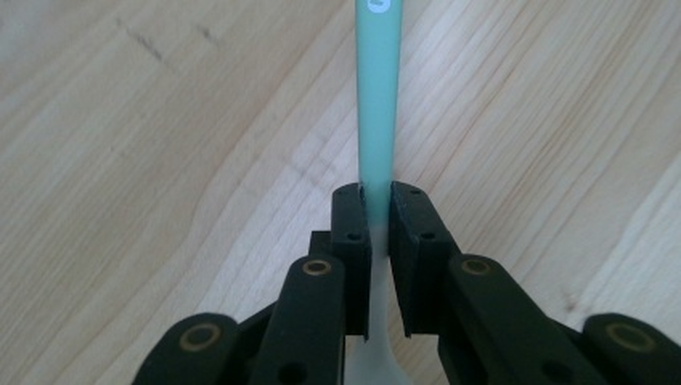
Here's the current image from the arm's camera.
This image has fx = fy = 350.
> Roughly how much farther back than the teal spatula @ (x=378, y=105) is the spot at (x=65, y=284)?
approximately 5.7 cm
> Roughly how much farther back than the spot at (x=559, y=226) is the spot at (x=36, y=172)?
approximately 2.2 cm
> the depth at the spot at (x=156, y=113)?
approximately 14.8 cm
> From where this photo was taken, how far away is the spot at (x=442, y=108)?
approximately 13.8 cm
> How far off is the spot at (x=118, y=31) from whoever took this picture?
approximately 15.4 cm
